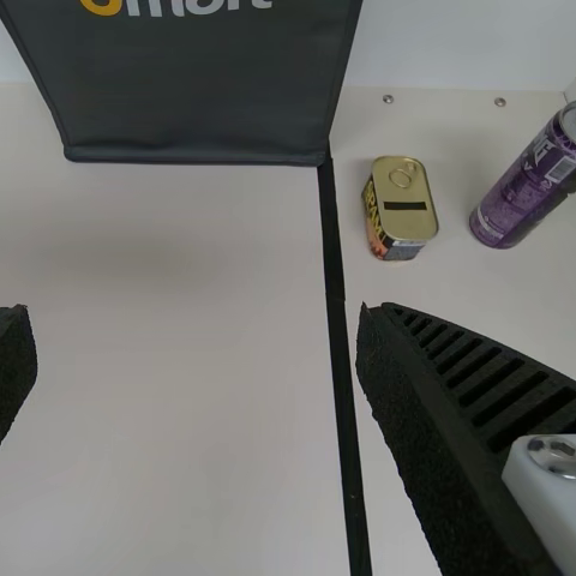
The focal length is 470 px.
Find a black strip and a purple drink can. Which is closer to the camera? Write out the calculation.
Black strip: pixel (329, 210), depth: about 51.5 cm
Purple drink can: pixel (571, 149), depth: about 36.7 cm
Depths: 36.7 < 51.5
Closer to the camera: purple drink can
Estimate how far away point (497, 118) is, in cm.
57.5
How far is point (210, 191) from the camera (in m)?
0.52
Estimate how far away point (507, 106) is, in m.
0.58
